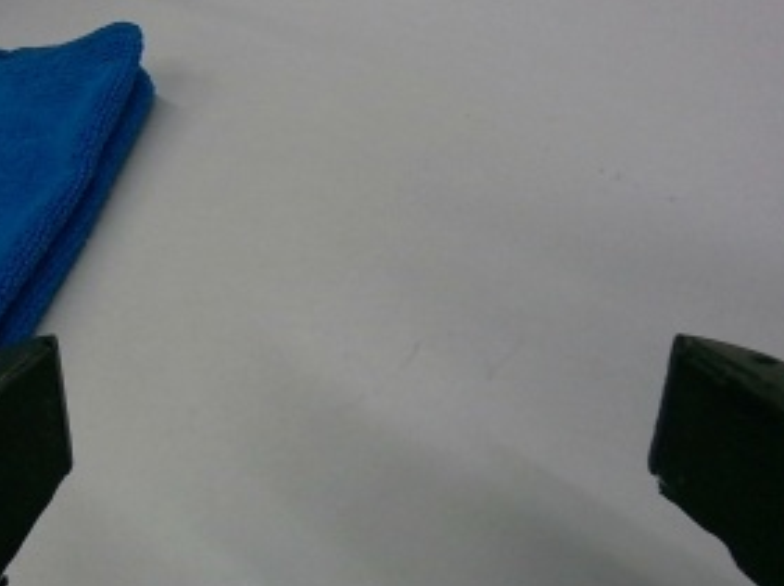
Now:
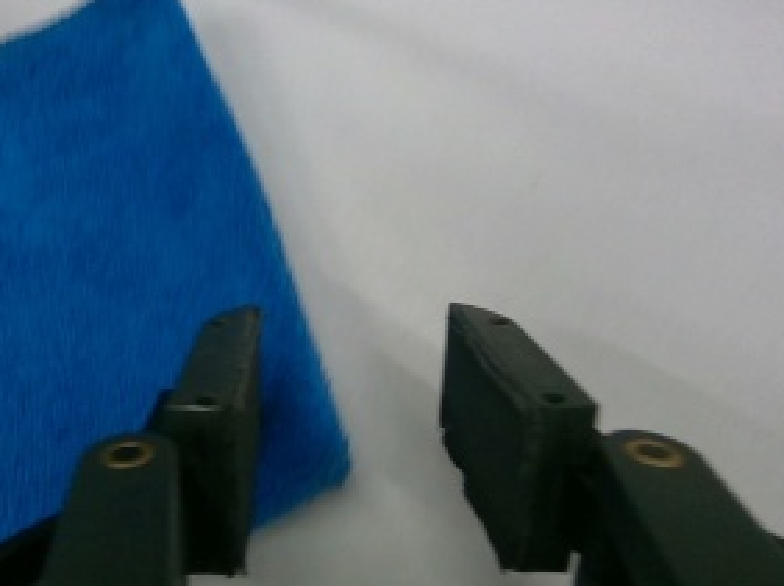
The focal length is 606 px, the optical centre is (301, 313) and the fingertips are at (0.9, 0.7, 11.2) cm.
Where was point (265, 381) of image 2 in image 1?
[21, 117]
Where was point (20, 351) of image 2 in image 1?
out of view
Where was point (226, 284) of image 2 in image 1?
[28, 85]
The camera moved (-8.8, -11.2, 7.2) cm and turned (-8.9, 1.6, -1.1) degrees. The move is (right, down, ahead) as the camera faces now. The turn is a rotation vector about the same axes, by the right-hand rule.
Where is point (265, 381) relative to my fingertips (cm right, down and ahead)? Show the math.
In image 1: (21, 117)
Lens distortion: small
With the camera's turn undone = (21, 117) rotated by (8.9, -1.6, 1.1) degrees = (-15, -3)
Parallax in y = -3 - 381 = -384 px
Pixels from centre = -3 - 313 = -316 px
Depth = (focal length * move down - pixels from centre * move ahead) / parallax = (606 * (-11.2) - (-316) * 7.2) / (-384) = (-6787.2 - (-2275.2)) / (-384) = -4512 / (-384) = 11.8 cm
Right of the camera = (x - centre x) * depth / focal length = (265 - 301) * 11.8 / 606 = -0.7 cm
Down from the camera = (y - centre y) * depth / focal length = (381 - 313) * 11.8 / 606 = 1.3 cm
Offset = (right, down, depth) - fingertips = (-0.7, 1.3, 11.8) - (0.9, 0.7, 11.2) = (-1.6, 0.6, 0.6) cm
Between the fingers? yes
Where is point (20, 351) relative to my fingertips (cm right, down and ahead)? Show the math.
In image 1: out of view, so can't triangulate
Depth ~ 12.7 cm
Right of the camera = (x - centre x) * depth / focal length = (20 - 301) * 12.7 / 606 = -5.9 cm
Down from the camera = (y - centre y) * depth / focal length = (351 - 313) * 12.7 / 606 = 0.8 cm
Offset = (right, down, depth) - fingertips = (-5.9, 0.8, 12.7) - (0.9, 0.7, 11.2) = (-6.8, 0.1, 1.5) cm
Between the fingers? no
